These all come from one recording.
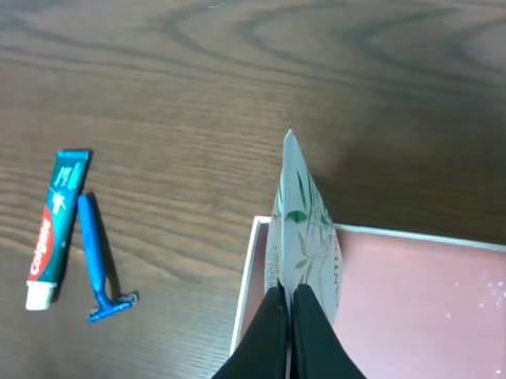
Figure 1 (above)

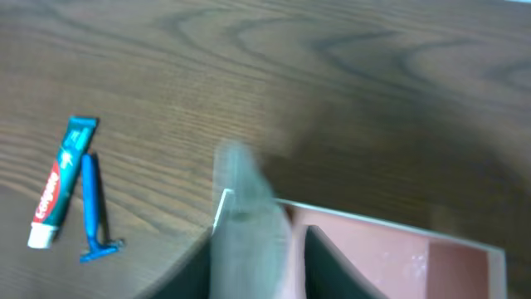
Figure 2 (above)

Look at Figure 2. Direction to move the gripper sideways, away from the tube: right.
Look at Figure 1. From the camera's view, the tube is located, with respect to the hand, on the left.
